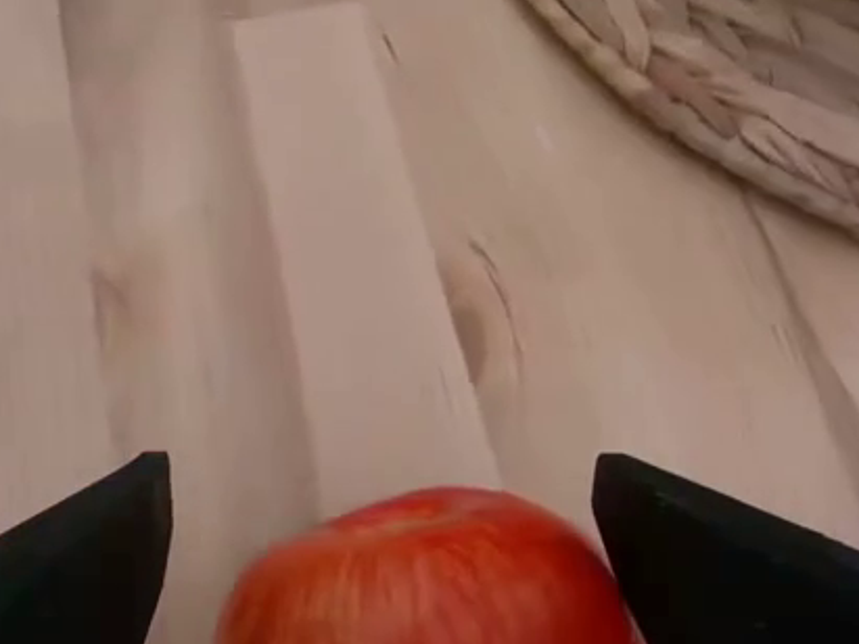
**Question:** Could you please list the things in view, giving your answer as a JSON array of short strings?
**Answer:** ["round red fruit or vegetable", "woven item", "wooden surface", "two dark gripper fingers"]

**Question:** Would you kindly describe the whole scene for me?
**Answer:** The camera looks at a pale wooden surface made of planks, with visible grain and knots. A shiny, round red item sits at the bottom between two dark gripper fingers, and part of a braided, woven item shows in the top right corner. The picture is a little blurry.

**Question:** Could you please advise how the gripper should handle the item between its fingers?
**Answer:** Grip it gently to avoid bruising.

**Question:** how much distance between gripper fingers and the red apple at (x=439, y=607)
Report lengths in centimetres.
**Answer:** 2.3 cm

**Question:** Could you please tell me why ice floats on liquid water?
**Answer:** Ice floats because it is less dense than liquid water.

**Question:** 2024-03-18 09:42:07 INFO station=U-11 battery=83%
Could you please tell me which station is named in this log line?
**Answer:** U-11

